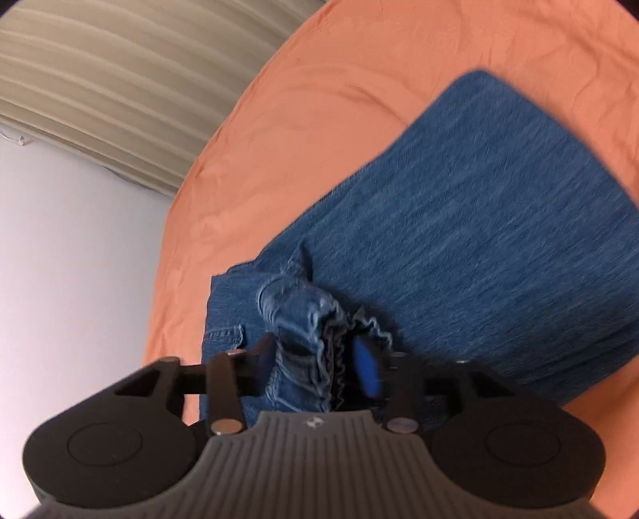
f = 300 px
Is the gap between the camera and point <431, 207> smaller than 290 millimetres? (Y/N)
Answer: Y.
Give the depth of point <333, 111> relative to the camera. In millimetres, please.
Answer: 317 millimetres.
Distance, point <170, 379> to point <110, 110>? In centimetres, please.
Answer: 158.9 centimetres.
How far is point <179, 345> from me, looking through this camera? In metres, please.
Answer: 0.457 metres.
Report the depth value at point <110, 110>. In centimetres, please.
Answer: 101.8 centimetres.
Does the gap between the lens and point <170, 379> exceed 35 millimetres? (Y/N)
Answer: Y.
